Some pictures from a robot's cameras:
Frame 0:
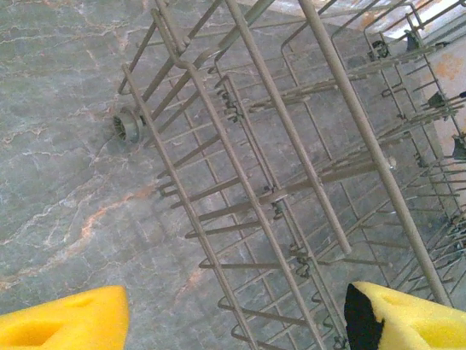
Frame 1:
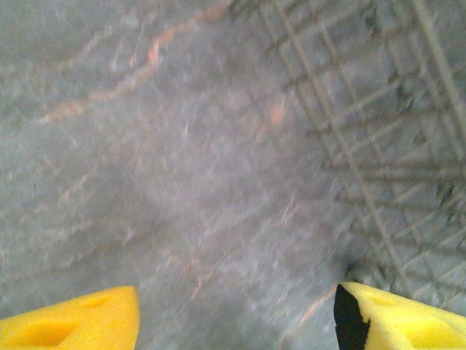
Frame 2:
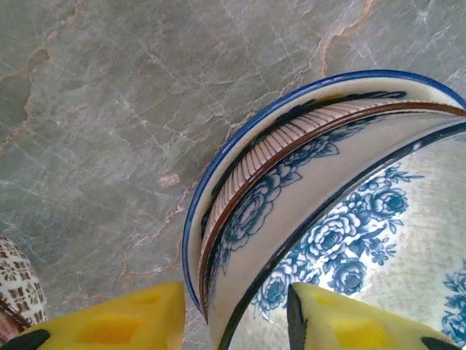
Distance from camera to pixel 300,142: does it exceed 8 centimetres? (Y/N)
Y
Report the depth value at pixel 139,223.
around 16.5 centimetres
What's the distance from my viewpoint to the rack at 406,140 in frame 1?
around 34.5 centimetres
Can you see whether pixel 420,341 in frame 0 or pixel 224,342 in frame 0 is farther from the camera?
pixel 224,342 in frame 0
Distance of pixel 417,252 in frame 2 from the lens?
around 13.8 centimetres
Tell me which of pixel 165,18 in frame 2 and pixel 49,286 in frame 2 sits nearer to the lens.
pixel 165,18 in frame 2
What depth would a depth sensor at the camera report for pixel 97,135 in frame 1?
around 24.4 centimetres
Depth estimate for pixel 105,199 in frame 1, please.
around 24.5 centimetres
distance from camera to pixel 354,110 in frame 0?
around 13.2 centimetres
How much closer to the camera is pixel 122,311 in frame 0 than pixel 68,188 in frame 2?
5.8 centimetres
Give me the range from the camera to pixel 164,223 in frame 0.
around 33.3 centimetres
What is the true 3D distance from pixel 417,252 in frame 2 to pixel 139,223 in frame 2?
around 12.6 centimetres
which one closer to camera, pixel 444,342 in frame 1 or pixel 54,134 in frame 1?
pixel 444,342 in frame 1
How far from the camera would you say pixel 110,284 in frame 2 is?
around 17.9 centimetres
